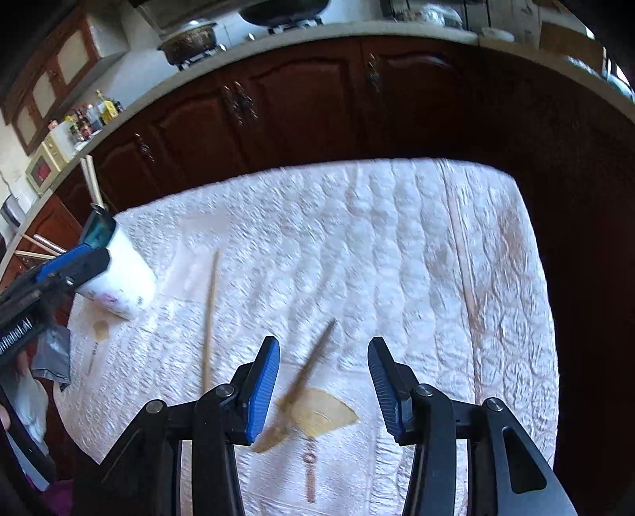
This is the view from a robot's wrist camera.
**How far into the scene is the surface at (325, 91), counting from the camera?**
570 mm.

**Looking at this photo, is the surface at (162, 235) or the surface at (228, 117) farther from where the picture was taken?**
The surface at (228, 117).

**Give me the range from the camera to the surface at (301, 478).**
151 mm.

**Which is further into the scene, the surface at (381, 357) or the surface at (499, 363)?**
The surface at (499, 363).

